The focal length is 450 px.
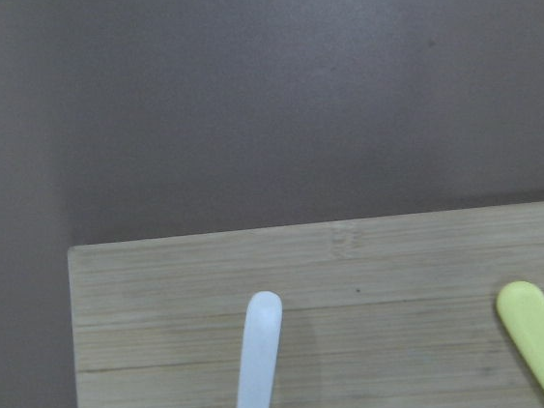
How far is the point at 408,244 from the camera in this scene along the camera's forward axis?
0.22 meters

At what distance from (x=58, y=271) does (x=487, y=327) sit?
225mm

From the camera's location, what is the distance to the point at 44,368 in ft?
0.79

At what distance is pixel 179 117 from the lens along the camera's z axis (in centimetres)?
24.8

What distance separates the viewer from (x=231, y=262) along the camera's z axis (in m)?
0.22

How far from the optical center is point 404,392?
214mm

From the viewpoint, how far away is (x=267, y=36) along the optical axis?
0.25m

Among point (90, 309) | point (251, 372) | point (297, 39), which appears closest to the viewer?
point (251, 372)

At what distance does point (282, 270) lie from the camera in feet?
0.73

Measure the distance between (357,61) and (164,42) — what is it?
0.11 meters

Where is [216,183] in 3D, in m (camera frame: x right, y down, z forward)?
(-0.030, -0.011, 0.244)

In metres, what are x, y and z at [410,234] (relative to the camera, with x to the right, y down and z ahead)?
(0.068, 0.015, 0.220)

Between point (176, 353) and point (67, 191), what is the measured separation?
0.356 feet

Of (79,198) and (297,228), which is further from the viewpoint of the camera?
(79,198)

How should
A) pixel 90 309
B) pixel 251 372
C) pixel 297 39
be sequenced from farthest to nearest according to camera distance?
pixel 297 39, pixel 90 309, pixel 251 372

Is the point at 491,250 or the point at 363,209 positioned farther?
the point at 363,209

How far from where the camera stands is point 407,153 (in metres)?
0.24

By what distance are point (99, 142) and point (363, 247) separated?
15.5 centimetres

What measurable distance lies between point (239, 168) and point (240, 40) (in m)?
0.07

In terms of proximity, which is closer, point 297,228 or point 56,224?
point 297,228

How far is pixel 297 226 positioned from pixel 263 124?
0.201 feet

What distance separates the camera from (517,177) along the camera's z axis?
23.5cm

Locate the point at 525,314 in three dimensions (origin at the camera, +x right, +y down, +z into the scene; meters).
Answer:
(0.117, 0.051, 0.207)
